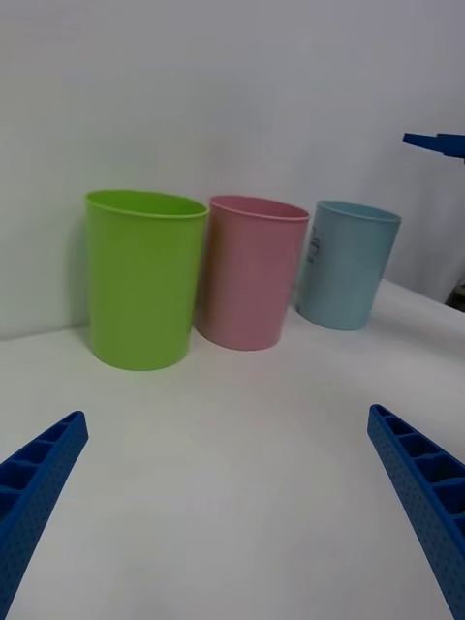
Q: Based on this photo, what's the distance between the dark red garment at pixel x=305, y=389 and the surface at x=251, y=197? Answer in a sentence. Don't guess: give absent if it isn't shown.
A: absent
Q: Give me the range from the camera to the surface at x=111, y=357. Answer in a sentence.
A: In camera coordinates, the surface at x=111, y=357 has a depth of 51.2 cm.
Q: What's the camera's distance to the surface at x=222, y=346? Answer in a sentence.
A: Along the camera's viewing axis, the surface at x=222, y=346 is 60.6 cm out.
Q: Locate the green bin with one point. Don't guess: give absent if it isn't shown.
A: x=145, y=280
